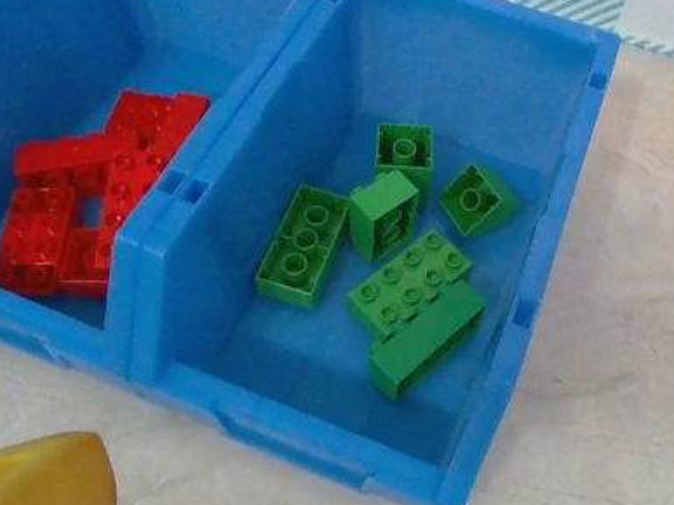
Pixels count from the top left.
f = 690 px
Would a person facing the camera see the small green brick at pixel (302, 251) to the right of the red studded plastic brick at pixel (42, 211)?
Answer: No.
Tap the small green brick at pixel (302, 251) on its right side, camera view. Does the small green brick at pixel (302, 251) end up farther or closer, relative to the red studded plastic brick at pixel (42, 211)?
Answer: Closer.
